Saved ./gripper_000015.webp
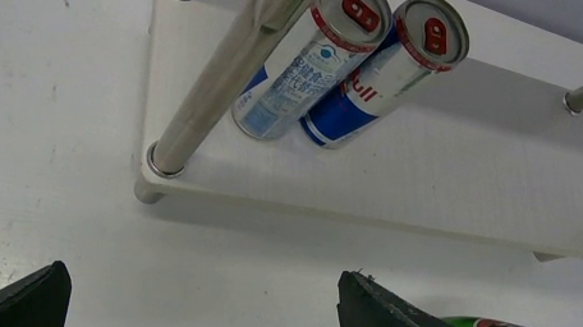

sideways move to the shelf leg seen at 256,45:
right 2.0 centimetres
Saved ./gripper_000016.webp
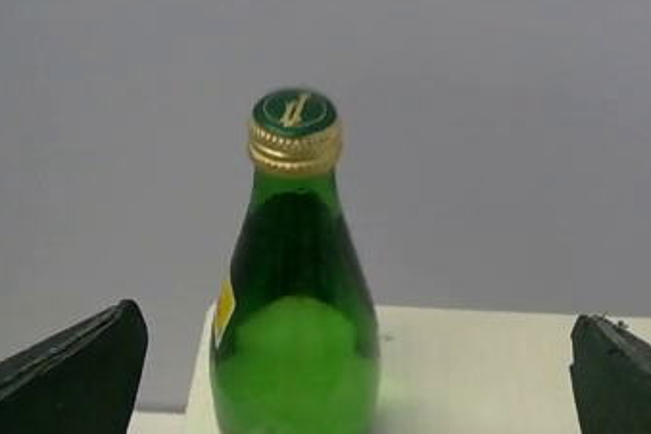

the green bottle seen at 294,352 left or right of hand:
left
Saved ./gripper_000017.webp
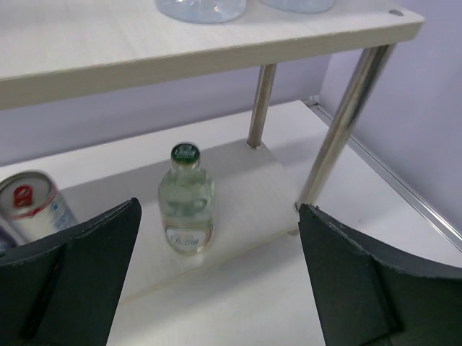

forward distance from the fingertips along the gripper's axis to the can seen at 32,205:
5.7 centimetres
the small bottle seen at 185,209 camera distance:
29.9 centimetres
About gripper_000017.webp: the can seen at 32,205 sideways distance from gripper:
left 17.4 centimetres
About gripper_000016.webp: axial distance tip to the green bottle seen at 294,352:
6.0 centimetres
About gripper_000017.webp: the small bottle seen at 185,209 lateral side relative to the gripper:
left
